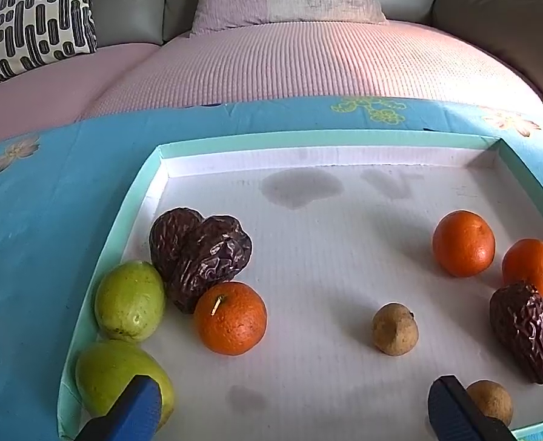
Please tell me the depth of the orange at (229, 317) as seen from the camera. About 16.2 centimetres
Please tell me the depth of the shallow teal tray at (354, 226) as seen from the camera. About 24.2 centimetres
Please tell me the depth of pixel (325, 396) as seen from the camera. About 15.7 centimetres
